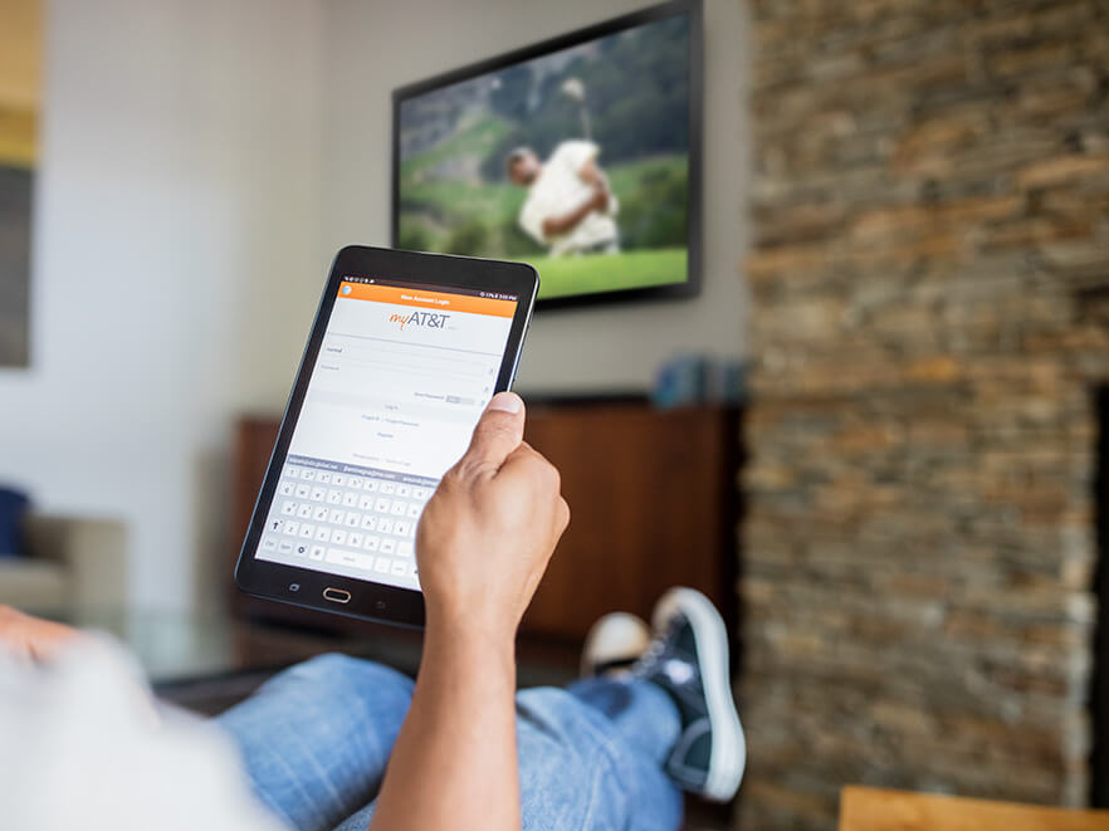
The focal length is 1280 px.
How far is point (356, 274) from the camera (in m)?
0.664
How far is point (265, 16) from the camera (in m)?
0.733
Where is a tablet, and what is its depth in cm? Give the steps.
Pixel: (377, 428)
Endpoints: (281, 615), (457, 257)
Apparent size = √((457 − 281)² + (615 − 257)²) = 399 px
Real size ≈ 19.5 cm
Distance from the camera = focal length × real size ÷ apparent size = 1280 × 19.5 ÷ 399 = 62.6 cm
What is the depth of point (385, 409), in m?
0.622
